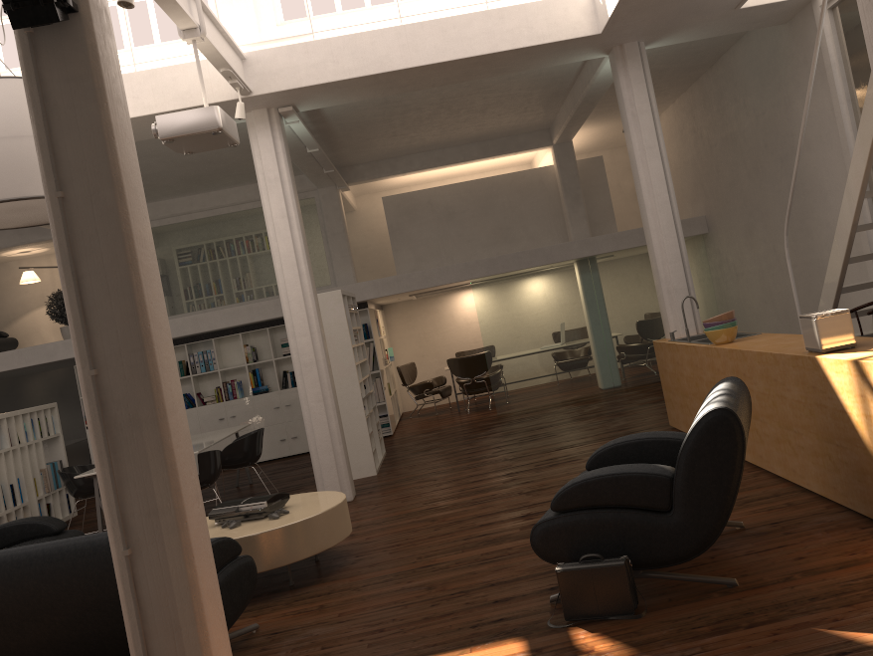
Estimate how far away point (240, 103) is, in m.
9.785
